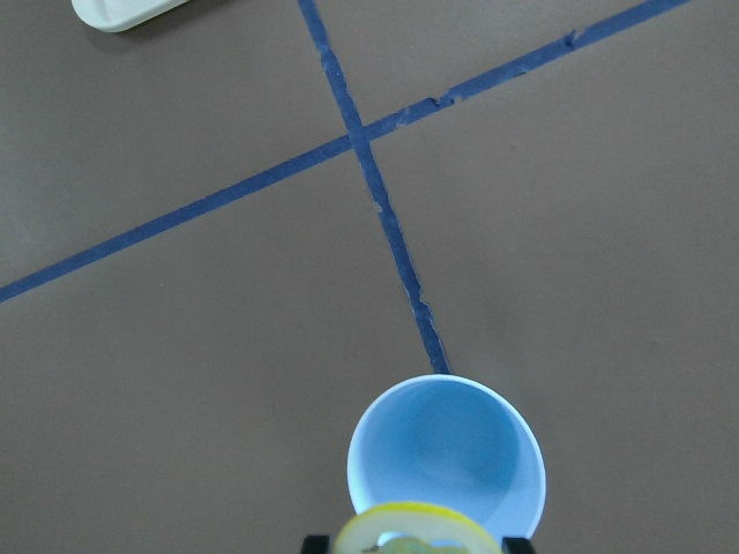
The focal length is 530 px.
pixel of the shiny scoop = not in the image
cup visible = yes
